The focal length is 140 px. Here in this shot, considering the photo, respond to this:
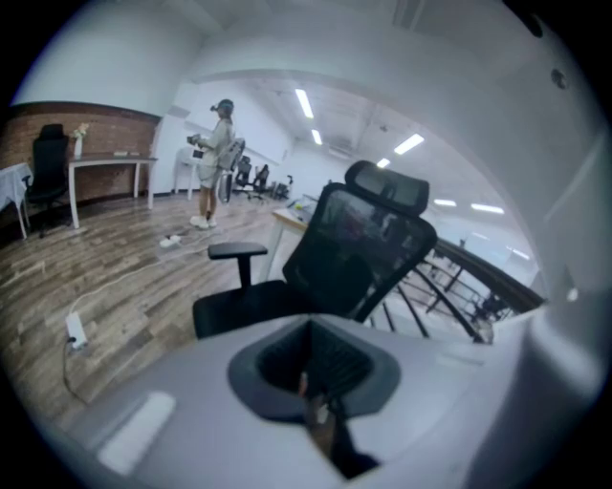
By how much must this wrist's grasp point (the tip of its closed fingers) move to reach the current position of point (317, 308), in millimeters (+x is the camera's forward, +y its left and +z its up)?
(512, -45, -238)

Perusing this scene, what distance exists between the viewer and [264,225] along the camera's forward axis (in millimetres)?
2598

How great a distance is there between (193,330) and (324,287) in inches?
32.68

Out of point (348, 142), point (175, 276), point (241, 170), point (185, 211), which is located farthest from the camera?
point (348, 142)

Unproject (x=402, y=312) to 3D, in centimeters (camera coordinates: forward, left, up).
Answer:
(156.9, -124.5, -88.3)

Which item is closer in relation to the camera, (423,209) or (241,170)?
(423,209)

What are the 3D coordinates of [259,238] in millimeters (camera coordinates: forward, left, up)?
(2079, 697, 104)

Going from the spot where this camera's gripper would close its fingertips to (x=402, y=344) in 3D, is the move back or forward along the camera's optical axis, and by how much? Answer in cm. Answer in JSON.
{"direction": "back", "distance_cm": 5.7}

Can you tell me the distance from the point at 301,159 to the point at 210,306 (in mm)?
6755

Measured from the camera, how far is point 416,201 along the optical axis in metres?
0.433

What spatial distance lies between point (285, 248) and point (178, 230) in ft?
4.750

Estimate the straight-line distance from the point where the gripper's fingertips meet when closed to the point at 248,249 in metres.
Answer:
0.493

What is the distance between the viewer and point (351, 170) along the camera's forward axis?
565 millimetres

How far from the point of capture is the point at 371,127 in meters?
3.351

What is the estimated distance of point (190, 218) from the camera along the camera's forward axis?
5.825 ft

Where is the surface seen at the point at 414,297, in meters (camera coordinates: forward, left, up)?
(1.903, -1.724, -0.837)

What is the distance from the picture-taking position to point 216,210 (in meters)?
2.387

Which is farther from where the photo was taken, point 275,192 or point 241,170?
point 275,192

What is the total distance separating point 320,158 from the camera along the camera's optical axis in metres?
5.685

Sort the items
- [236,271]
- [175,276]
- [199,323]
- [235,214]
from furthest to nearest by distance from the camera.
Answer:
[235,214]
[236,271]
[175,276]
[199,323]

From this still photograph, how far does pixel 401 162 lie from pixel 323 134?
3308mm

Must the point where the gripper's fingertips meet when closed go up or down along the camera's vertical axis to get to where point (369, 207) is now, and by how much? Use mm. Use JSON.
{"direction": "up", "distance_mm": 206}

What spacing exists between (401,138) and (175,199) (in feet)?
18.831

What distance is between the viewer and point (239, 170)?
3.693m

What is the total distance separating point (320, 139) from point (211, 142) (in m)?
4.927

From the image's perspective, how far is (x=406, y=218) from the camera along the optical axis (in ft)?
1.514

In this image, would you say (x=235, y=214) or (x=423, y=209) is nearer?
(x=423, y=209)
